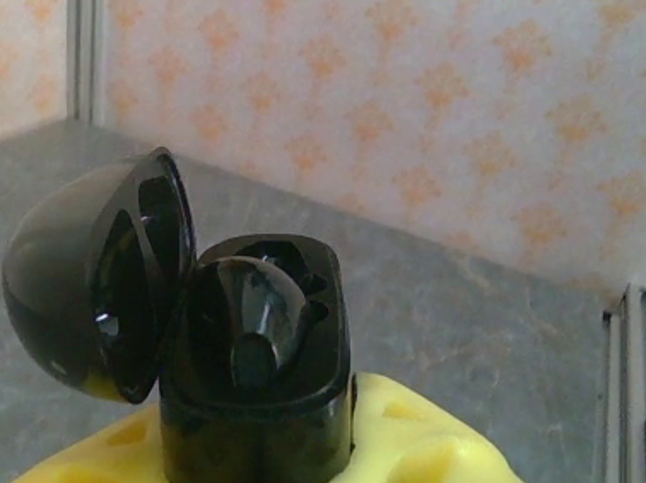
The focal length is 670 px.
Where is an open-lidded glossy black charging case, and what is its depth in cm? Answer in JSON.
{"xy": [241, 335], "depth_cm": 6.5}
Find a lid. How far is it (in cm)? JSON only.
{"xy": [101, 258], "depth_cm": 6.8}
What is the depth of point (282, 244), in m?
0.099
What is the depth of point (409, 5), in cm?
72.6
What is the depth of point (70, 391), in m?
0.478
